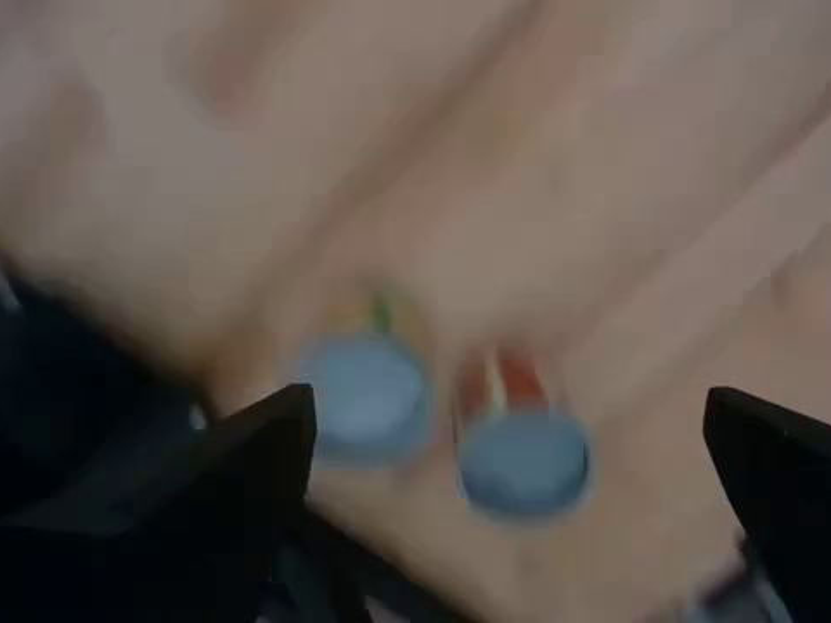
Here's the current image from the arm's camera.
Q1. how far ahead along the gripper direction is the tin can at column 521, row 440
I need it in m.
A1. 0.129

Q2. left or right for the tin can at column 521, row 440
A2. right

